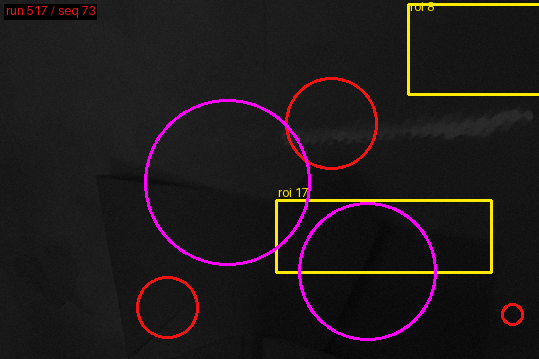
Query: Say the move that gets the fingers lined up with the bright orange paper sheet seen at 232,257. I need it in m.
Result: 0.005 m left; 0.020 m up
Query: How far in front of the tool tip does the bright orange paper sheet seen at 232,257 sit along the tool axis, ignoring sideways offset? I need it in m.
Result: about 0.009 m
